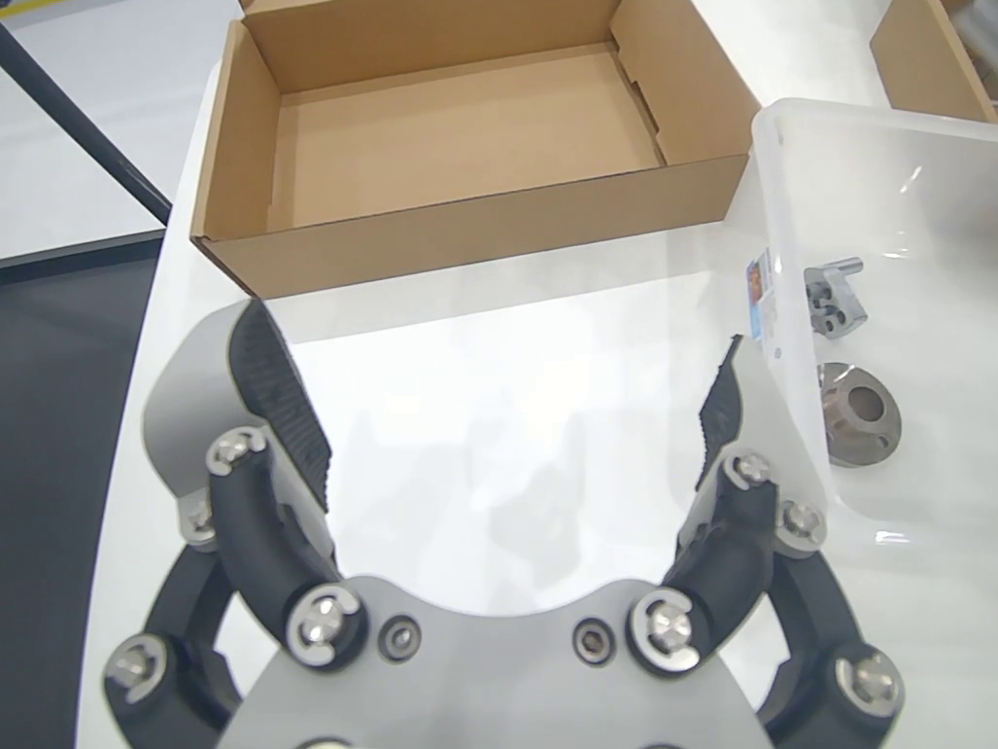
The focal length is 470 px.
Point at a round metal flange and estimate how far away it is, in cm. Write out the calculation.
Location: (859, 409)
Opposite edges: (855, 365), (868, 464)
Apparent span = √((868 - 855)² + (464 - 365)²) = 100 px
Real span ≈ 5.1 cm
Distance from the camera = focal length × real span / apparent span = 470 × 5.1 / 100 = 24.0 cm
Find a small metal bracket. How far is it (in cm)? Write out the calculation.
Location: (838, 312)
Opposite edges: (832, 263), (842, 335)
Apparent span = √((842 - 832)² + (335 - 263)²) = 73 px
Real span ≈ 4.2 cm
Distance from the camera = focal length × real span / apparent span = 470 × 4.2 / 73 = 27.0 cm
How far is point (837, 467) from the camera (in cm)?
23.2
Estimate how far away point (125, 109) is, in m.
1.148
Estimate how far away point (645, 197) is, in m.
0.265
